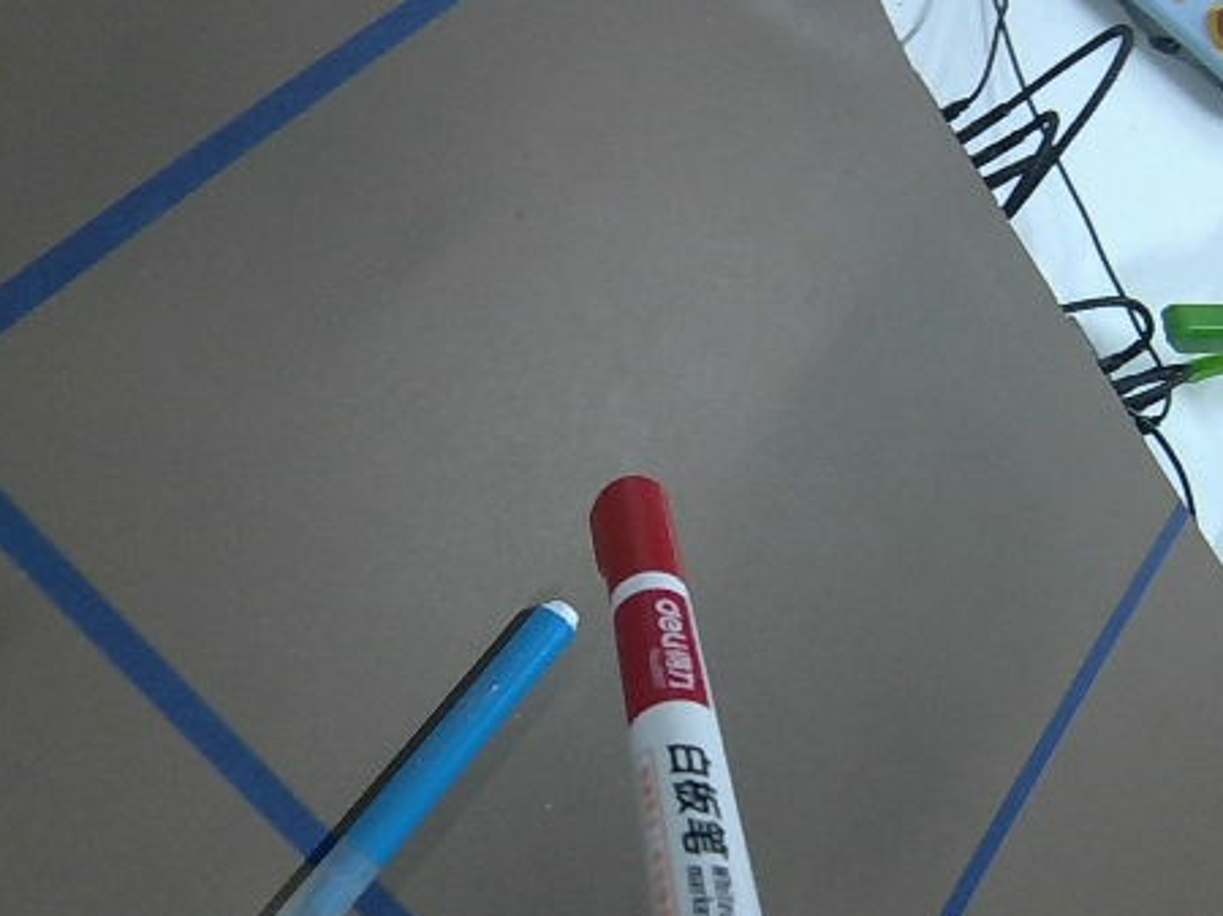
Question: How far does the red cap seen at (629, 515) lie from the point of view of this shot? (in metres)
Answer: approx. 0.227 m

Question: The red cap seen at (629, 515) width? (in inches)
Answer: approx. 0.6 in

